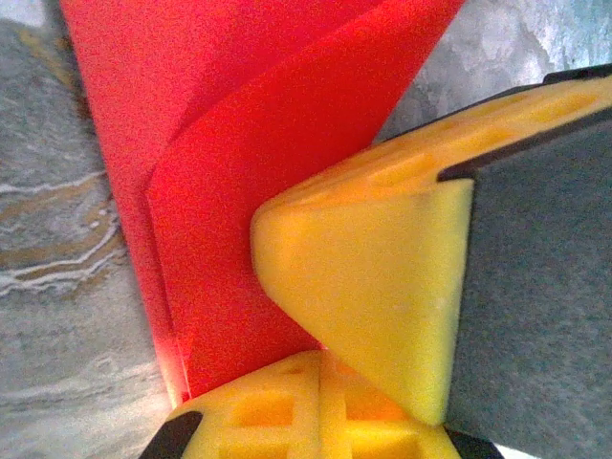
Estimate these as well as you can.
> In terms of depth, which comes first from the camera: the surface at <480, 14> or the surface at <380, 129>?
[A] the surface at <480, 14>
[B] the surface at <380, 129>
B
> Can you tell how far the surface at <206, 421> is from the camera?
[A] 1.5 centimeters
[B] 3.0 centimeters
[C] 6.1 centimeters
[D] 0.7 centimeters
C
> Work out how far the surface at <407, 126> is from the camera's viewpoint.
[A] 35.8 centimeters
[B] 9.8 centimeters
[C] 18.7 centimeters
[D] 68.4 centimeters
B
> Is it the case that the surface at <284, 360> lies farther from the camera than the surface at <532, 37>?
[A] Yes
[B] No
B
